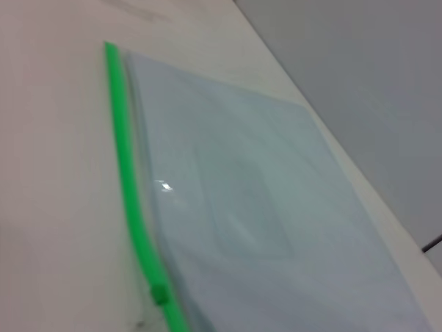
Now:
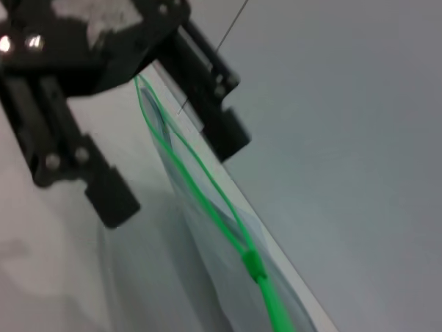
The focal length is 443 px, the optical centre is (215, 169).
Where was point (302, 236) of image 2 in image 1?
[351, 116]
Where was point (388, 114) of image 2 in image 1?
out of view
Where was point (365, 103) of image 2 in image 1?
out of view
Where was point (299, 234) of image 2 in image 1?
[349, 114]
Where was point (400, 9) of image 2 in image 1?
out of view
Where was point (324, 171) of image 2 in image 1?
[378, 48]
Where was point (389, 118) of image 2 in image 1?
out of view
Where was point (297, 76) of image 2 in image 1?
out of view
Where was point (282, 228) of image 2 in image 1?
[331, 110]
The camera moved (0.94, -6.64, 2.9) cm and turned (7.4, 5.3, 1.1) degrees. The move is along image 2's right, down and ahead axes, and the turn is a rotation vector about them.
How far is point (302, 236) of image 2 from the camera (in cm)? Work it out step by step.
Same point in image 1: (351, 116)
Lens distortion: small
With the camera's turn undone = (351, 116) rotated by (-7.4, -5.3, -1.1) degrees = (306, 172)
Parallax in y = 172 − 236 = -64 px
Pixels from centre = 172 − 169 = 3 px
Depth = (focal length × move down − pixels from centre × move ahead) / parallax = (443 × (-6.64) − 3 × 2.9) / (-64) = (-2941.52 − 8.7) / (-64) = -2950.22 / (-64) = 46.1 cm
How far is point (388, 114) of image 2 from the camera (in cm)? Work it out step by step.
Same point in image 1: out of view, so can't triangulate
Estimated depth ≈ 39.4 cm
